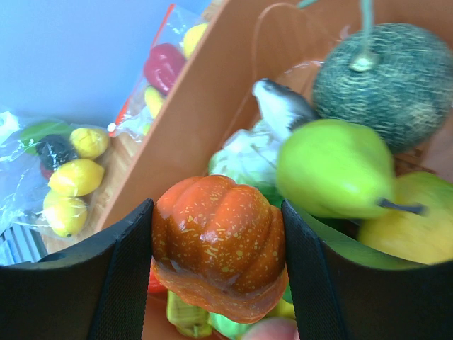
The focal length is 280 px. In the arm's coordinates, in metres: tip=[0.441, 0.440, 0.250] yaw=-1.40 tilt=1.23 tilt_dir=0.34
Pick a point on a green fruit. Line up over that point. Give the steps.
Green fruit: at (335, 163)
Spot straight below the gripper: (221, 206)
Gap right in the picture ≈ 0.059 m
Gap up in the picture ≈ 0.026 m
Picture right, in the arm's axes = (cos(yaw), sin(yaw)) = (cos(-1.40), sin(-1.40)) = (0.170, -0.985)
Picture up, in the arm's axes = (-sin(yaw), cos(yaw)) = (0.985, 0.170)
Move = gap right * picture right + gap up * picture up = 0.059 * (0.170, -0.985) + 0.026 * (0.985, 0.170) = (0.036, -0.054) m
Goal = tip + move = (0.441, 0.440) + (0.036, -0.054) = (0.477, 0.386) m
Length of the move = sqrt(0.036^2 + (-0.054)^2) = 0.065 m
Lined up already (within 0.02 m)? 0.065 >= 0.02, so no
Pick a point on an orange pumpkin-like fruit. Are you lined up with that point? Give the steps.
Orange pumpkin-like fruit: at (219, 233)
Spot straight below the gripper: (221, 206)
Gap right in the picture ≈ 0.017 m
Gap up in the picture ≈ -0.018 m
Picture right, in the arm's axes = (cos(yaw), sin(yaw)) = (cos(-1.40), sin(-1.40)) = (0.170, -0.985)
Picture up, in the arm's axes = (-sin(yaw), cos(yaw)) = (0.985, 0.170)
Move = gap right * picture right + gap up * picture up = 0.017 * (0.170, -0.985) + (-0.018) * (0.985, 0.170) = (-0.015, -0.020) m
Goal = tip + move = (0.441, 0.440) + (-0.015, -0.020) = (0.426, 0.420) m
Length of the move = sqrt((-0.015)^2 + (-0.020)^2) = 0.025 m
Lined up (within 0.02 m)? 0.025 >= 0.02, so no
